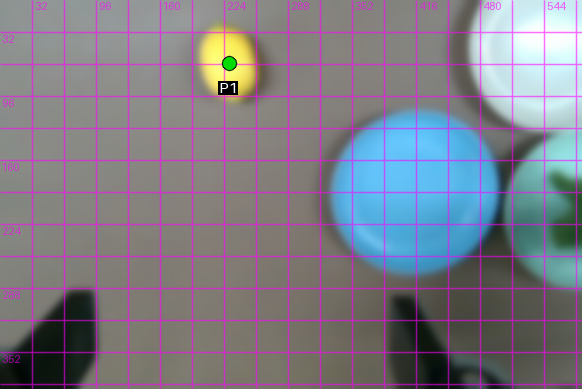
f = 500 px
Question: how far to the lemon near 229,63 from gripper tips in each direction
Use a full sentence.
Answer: Relative to the gripper's fingertips, the lemon near 229,63 is positioned 0.040 m left, 0.101 m up and 0.392 m forward.

